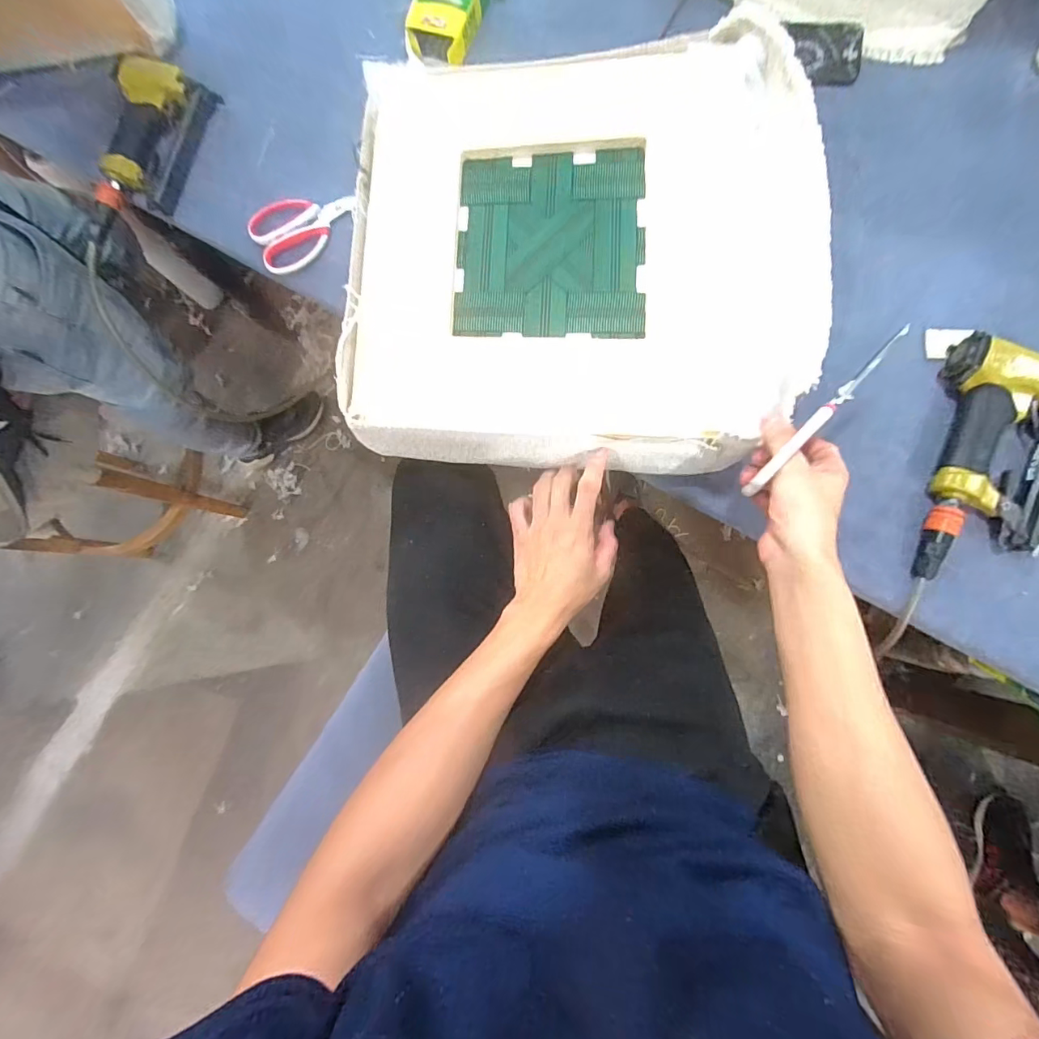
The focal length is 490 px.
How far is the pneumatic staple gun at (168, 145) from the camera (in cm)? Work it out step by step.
Edge pixels: (177, 66), (120, 195)
Physical span ≈ 18.9 cm
Apparent span = sqrt((177 - 120)^2 + (195 - 66)^2) = 141 px
Depth = focal length * physical span / apparent span = 490 * 18.9 / 141 = 65.7 cm
